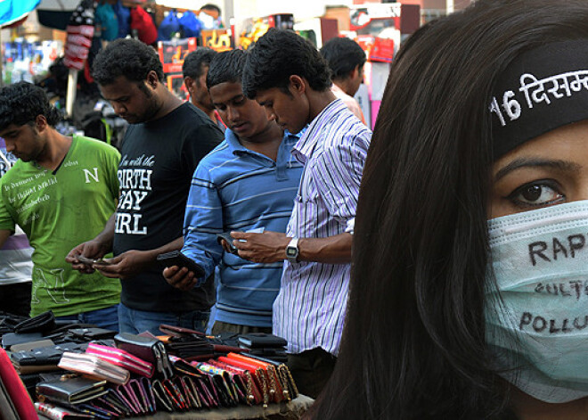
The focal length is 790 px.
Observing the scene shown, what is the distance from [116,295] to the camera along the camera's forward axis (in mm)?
4090

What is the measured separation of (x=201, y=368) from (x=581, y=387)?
6.50ft

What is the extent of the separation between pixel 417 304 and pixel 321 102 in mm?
2232

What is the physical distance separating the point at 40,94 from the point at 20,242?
0.85 m

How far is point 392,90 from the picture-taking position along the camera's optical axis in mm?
821

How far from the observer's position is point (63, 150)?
4.16 m

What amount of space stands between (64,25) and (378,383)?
7.52 metres

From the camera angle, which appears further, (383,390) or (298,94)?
(298,94)

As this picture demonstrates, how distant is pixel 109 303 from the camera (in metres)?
4.06

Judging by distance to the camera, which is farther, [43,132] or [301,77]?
[43,132]

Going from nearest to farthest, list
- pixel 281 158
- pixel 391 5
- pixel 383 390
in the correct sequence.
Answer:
pixel 383 390 → pixel 281 158 → pixel 391 5

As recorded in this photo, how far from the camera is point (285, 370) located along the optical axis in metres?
2.59

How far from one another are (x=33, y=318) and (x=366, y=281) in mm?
2757

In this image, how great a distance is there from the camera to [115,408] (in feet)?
8.00

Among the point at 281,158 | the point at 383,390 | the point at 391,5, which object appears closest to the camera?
the point at 383,390

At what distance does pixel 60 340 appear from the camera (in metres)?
3.13

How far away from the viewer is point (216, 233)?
10.3 feet

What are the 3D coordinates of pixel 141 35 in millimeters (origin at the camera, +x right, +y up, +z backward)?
(-1585, 1812, -8242)

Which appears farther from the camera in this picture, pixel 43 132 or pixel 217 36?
pixel 217 36

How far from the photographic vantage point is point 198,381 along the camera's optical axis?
2.54m

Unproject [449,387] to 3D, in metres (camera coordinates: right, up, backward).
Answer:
(0.15, -0.18, -0.78)

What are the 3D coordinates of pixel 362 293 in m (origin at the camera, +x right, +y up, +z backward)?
(0.07, -0.08, -0.80)

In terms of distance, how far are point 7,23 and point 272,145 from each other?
249cm
